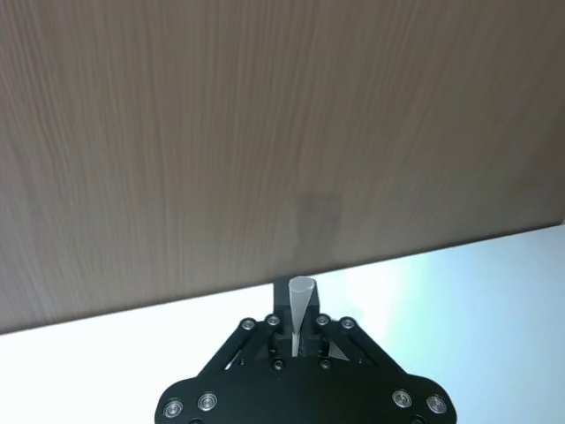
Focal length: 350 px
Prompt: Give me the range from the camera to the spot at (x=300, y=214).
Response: Approximately 36.3cm

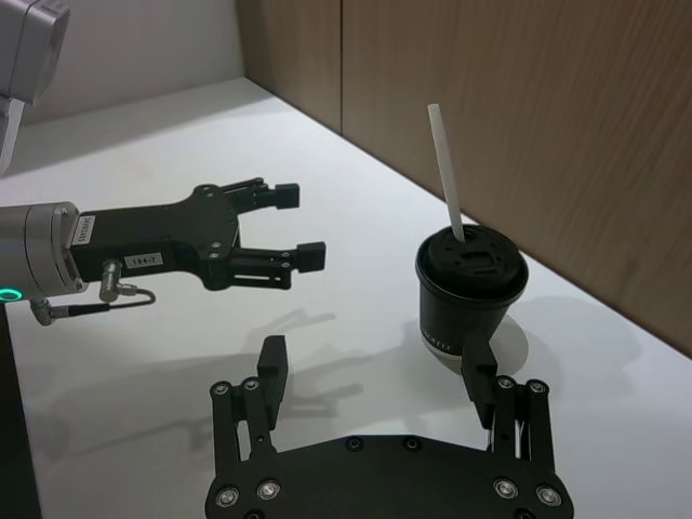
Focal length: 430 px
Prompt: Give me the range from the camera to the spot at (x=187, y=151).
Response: Approximately 66.6cm

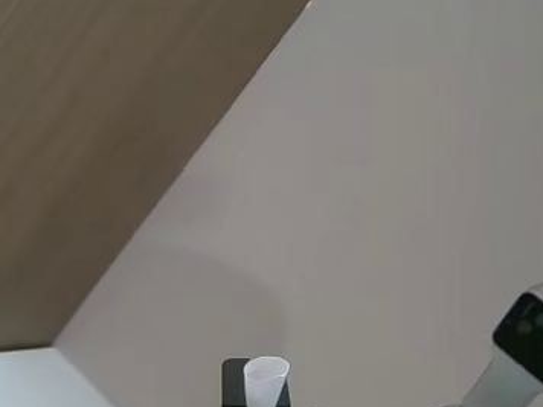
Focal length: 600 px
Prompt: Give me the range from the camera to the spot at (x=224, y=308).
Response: Approximately 77.9cm

